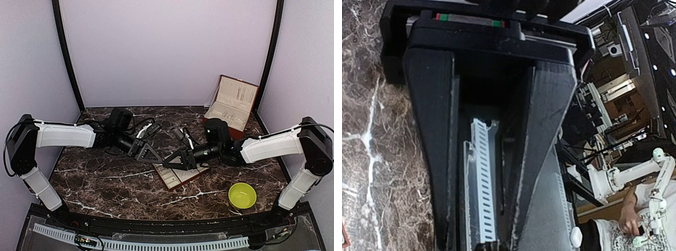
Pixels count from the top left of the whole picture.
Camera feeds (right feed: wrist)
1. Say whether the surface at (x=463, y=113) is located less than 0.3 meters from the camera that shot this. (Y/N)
Y
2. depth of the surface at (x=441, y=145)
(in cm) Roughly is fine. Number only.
9
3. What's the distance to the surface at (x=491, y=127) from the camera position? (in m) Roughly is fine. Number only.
0.54
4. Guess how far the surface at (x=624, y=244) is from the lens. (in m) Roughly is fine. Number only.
0.82
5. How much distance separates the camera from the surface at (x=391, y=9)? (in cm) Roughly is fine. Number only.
10
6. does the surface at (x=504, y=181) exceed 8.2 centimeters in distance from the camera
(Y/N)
Y
